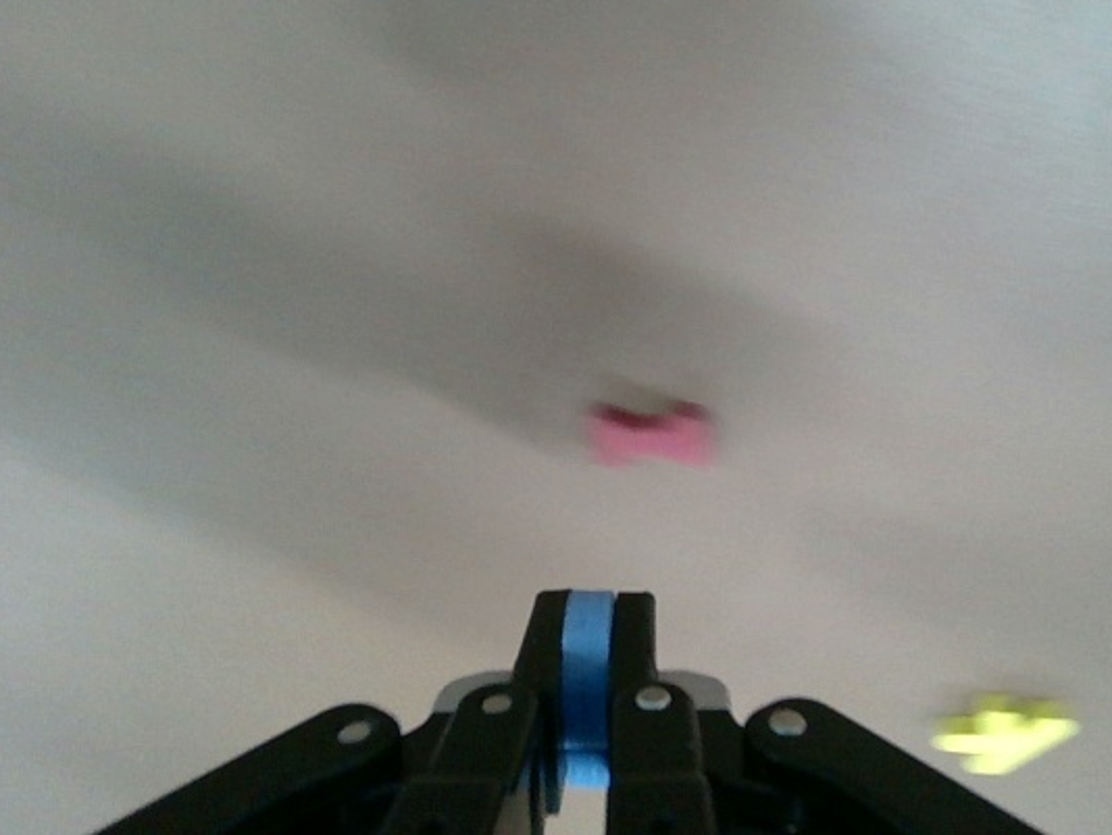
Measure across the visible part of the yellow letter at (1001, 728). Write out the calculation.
Physical size ≈ 3.5 cm
Opposite edges: (957, 754), (1052, 700)
Size in the image = √((1052 - 957)² + (754 - 700)²) = 109 px
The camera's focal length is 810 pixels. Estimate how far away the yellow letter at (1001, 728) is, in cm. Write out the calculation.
Distance from the camera = focal length · physical size / size in the image = 810 · 3.5 / 109 = 26.0 cm
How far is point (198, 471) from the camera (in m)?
0.257
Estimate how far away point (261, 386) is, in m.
0.241
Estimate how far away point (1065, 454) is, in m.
0.212
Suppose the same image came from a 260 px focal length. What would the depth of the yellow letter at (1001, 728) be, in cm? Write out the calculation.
Distance from the camera = focal length · physical size / size in the image = 260 · 3.5 / 109 = 8.3 cm
